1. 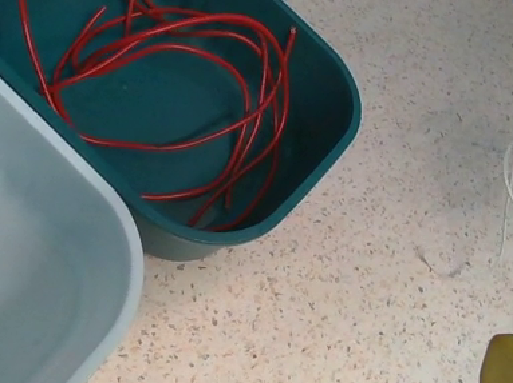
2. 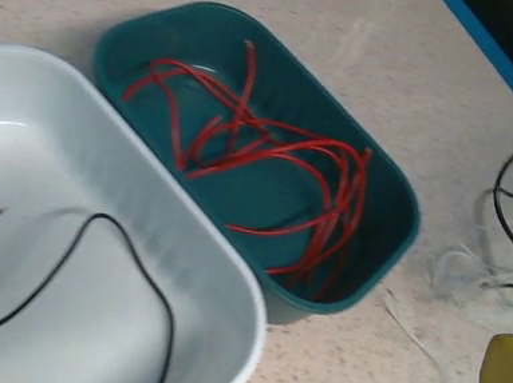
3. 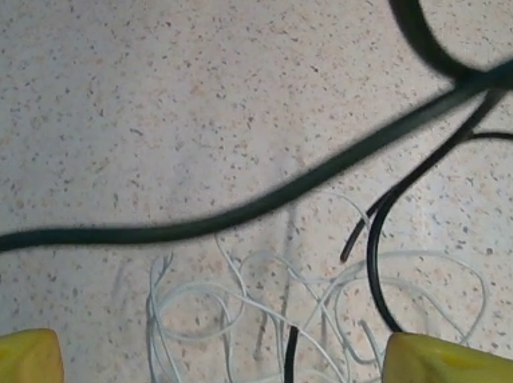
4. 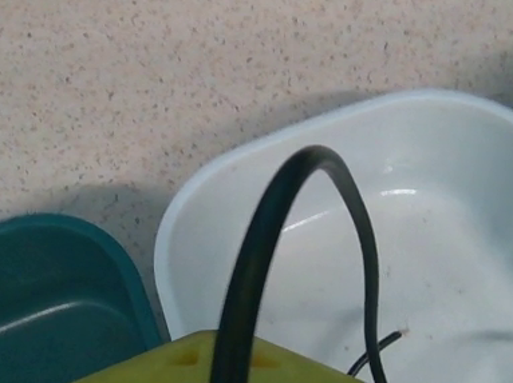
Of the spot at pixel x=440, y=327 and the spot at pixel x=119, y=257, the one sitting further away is the spot at pixel x=440, y=327.
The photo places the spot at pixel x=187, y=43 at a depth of 34.7 cm.
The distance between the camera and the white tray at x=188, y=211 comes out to 21.0 cm.
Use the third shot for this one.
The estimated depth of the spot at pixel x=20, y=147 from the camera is 27.1 cm.
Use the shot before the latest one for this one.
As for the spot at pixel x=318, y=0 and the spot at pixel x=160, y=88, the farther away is the spot at pixel x=318, y=0.
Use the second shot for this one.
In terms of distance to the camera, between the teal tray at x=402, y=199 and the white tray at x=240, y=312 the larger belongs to the teal tray.
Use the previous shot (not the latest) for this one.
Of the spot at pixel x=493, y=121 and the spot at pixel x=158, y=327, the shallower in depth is the spot at pixel x=158, y=327.
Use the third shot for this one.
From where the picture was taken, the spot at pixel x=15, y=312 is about 23.2 cm away.
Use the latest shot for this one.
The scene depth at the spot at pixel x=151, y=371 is 7.4 cm.
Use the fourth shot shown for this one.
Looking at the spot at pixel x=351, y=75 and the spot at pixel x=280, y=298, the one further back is the spot at pixel x=351, y=75.
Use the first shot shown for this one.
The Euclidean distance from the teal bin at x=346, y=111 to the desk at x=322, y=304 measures 11.3 cm.
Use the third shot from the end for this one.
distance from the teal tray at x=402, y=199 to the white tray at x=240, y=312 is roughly 16.5 cm
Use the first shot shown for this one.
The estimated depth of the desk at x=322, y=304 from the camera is 31.0 cm.
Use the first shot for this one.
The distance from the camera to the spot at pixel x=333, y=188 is 35.1 cm.
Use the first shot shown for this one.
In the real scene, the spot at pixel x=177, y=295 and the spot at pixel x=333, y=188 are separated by 13.2 cm, point to point.
